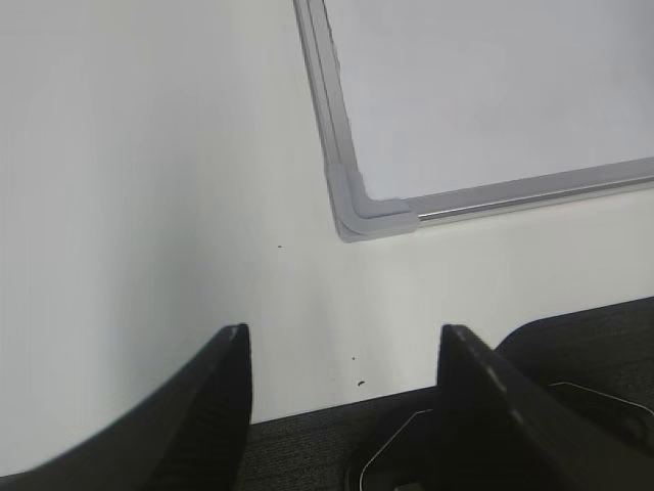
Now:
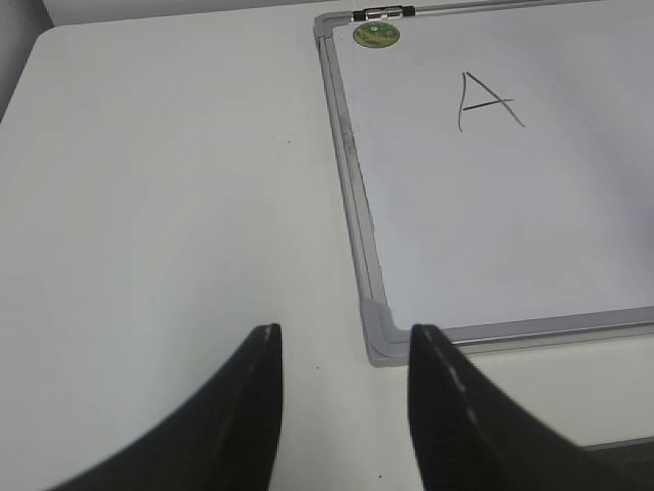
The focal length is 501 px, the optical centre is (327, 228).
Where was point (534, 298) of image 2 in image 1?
[532, 150]
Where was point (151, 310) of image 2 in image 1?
[68, 188]
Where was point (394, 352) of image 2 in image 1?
[368, 229]
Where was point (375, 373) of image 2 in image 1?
[346, 248]
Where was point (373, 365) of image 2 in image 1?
[343, 241]
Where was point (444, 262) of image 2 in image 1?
[426, 109]
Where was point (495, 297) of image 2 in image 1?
[485, 151]
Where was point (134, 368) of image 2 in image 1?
[60, 261]
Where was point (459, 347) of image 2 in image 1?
[442, 216]
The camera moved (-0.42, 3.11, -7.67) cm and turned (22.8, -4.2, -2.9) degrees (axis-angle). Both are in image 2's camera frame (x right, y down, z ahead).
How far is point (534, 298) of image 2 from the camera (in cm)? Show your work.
In image 1: (532, 150)
Lens distortion: small
Without the rotation = (532, 150) rotated by (-22.8, 4.2, 2.9) degrees = (581, 366)
Disparity in y = 366 - 298 = 68 px
Pixels from centre = 366 - 228 = 138 px
Depth = (focal length * move down - pixels from centre * move ahead) / disparity = (501 * 3.11 - 138 * (-7.67)) / 68 = (1558.11 - (-1058.46)) / 68 = 2616.57 / 68 = 38.5 cm
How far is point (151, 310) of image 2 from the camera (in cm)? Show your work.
In image 1: (68, 188)
Lens distortion: small
Without the rotation = (68, 188) rotated by (-22.8, 4.2, 2.9) degrees = (100, 378)
Disparity in y = 378 - 310 = 68 px
Pixels from centre = 378 - 228 = 150 px
Depth = (focal length * move down - pixels from centre * move ahead) / disparity = (501 * 3.11 - 150 * (-7.67)) / 68 = (1558.11 - (-1150.5)) / 68 = 2708.61 / 68 = 39.8 cm
